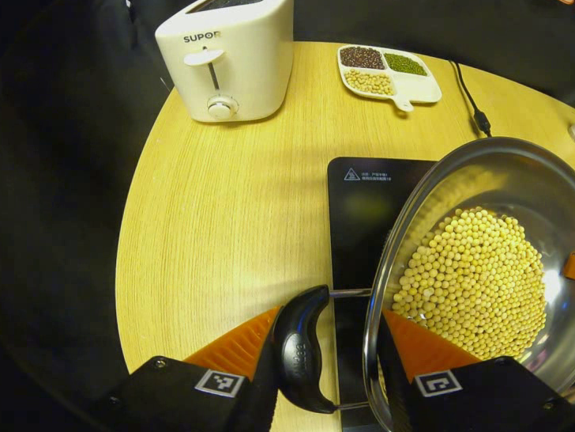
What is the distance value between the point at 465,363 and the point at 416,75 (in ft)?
1.349

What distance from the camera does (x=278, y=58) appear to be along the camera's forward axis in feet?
0.659

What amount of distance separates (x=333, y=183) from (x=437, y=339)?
0.159 meters

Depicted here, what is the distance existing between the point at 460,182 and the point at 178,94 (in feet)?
1.229

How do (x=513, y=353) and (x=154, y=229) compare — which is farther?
(x=154, y=229)

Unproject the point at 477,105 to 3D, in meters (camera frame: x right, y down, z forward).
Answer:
(0.302, -0.208, 0.288)

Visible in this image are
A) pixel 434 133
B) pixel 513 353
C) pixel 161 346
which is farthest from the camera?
pixel 434 133

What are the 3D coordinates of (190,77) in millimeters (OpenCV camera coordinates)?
(-103, -150, 202)

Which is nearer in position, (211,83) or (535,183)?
(535,183)

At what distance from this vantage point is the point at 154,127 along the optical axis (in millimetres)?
289

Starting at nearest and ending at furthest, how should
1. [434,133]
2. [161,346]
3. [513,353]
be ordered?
[513,353]
[161,346]
[434,133]

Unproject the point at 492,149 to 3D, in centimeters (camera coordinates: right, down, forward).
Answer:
(13.3, -5.0, 12.0)

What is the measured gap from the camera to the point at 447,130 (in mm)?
268

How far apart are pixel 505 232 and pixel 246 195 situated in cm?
24.8

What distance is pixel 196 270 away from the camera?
0.220 m

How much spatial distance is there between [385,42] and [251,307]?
493 millimetres

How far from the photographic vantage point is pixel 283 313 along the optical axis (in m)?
0.120

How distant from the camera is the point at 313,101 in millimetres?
289

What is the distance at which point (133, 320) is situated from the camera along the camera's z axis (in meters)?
0.206

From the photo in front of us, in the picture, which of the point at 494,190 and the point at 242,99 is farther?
the point at 242,99

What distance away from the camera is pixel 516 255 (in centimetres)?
15.3

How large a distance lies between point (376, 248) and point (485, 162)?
0.368 ft

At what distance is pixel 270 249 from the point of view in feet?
0.731
